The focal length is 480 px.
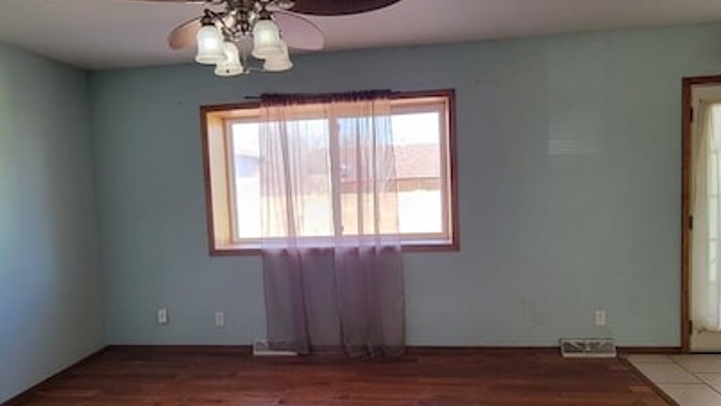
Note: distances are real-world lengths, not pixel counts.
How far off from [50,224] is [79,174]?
504 mm

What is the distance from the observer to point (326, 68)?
12.4 ft

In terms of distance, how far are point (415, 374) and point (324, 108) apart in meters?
2.08

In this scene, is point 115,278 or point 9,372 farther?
point 115,278

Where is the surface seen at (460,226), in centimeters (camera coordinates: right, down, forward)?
(77, 18, 371)

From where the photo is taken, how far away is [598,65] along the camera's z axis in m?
3.54

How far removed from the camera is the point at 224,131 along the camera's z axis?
13.3ft

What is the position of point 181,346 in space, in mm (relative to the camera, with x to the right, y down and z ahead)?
(-1517, 1216, 4046)

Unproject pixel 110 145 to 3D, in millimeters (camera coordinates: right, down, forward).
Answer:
(-2106, -480, 4037)

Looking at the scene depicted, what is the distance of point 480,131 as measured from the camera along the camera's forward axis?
3.66 m

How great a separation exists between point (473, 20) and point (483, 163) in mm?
1058

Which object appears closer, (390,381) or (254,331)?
(390,381)

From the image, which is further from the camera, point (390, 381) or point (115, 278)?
point (115, 278)

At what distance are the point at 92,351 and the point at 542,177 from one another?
3.89m

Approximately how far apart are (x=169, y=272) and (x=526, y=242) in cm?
292

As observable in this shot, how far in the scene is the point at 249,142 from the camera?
3.97 meters

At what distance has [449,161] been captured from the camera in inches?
146

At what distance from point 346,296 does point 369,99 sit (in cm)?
153

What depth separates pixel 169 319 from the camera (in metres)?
4.05

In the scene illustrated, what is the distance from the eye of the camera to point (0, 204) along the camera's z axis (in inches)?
124

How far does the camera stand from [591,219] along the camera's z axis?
3.62m
